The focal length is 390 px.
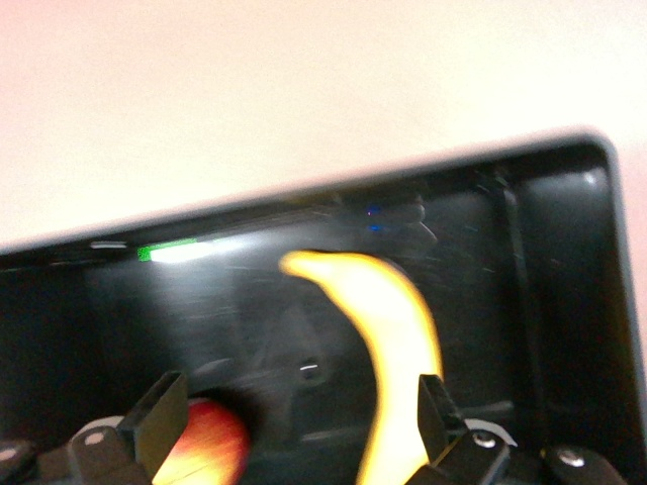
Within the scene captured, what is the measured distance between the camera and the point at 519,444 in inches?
10.35

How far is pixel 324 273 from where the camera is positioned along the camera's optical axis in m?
0.251

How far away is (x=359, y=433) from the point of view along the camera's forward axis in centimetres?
28.0

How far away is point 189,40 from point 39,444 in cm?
27.5

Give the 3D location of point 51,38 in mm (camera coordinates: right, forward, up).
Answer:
(-204, 288, 154)

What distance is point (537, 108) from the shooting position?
244mm

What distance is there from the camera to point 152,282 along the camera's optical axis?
11.51 inches

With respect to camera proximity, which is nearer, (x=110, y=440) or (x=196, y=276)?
(x=110, y=440)

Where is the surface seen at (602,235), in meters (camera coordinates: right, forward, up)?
(0.129, 0.181, 0.005)

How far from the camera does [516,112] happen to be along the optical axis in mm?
246

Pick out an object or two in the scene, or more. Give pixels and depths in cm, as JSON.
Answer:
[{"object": "box", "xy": [565, 303], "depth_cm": 21.9}, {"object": "banana", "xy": [394, 333], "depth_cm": 23.2}, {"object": "apple", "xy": [208, 445], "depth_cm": 24.1}]

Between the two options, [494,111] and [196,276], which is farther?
[196,276]

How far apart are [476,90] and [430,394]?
0.199 m

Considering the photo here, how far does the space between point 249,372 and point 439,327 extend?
0.459ft

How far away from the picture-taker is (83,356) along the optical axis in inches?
10.77

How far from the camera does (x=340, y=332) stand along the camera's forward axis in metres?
0.275

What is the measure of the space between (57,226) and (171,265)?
0.330ft
